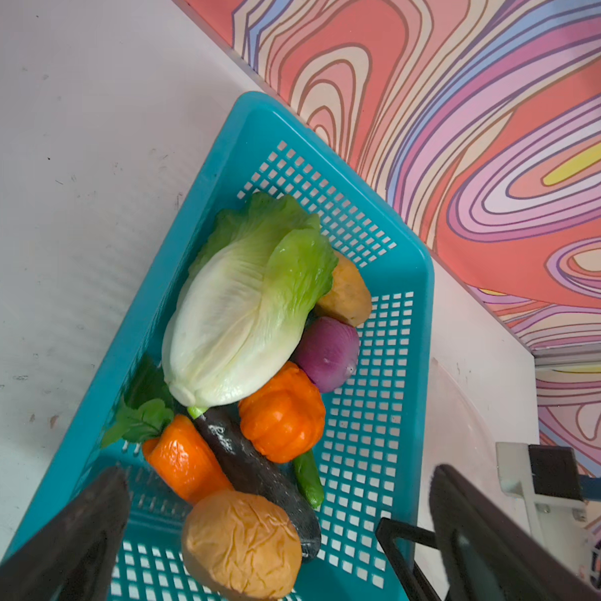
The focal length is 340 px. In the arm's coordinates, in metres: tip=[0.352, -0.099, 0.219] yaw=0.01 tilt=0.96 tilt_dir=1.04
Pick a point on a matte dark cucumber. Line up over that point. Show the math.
Matte dark cucumber: pixel (252, 469)
Spot straight below the gripper: (111, 442)
Error right in the picture: about 0.099 m
Error up in the picture: about -0.021 m
Picture right, in the arm's axes = (cos(yaw), sin(yaw)) = (cos(0.01), sin(0.01)) = (1.000, 0.010)
Picture up, in the arm's axes = (-sin(yaw), cos(yaw)) = (-0.010, 1.000)
Move = error right * picture right + error up * picture up = 0.099 * (1.000, 0.010) + (-0.021) * (-0.010, 1.000) = (0.099, -0.020) m
Target = tip + move = (0.352, -0.099) + (0.099, -0.020) = (0.451, -0.119) m
Distance to move = sqrt(0.099^2 + (-0.020)^2) = 0.101 m
Lined up already (within 0.02 m)? 0.101 >= 0.02, so no
